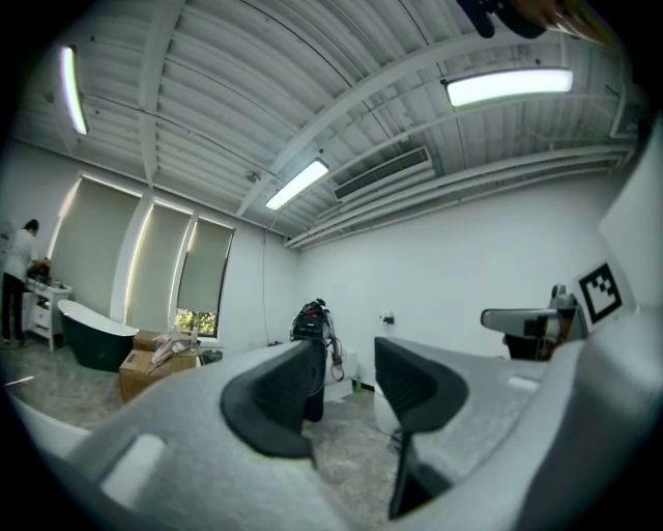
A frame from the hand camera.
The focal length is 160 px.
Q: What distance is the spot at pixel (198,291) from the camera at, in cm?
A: 210.8 cm
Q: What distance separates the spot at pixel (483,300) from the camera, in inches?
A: 50.5 in
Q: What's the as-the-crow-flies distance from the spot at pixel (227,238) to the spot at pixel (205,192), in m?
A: 0.921 m
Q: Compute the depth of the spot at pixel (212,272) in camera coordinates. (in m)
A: 2.340 m
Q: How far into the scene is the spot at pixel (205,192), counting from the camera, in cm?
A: 204.2 cm
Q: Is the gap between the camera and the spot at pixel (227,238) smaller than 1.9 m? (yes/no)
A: No
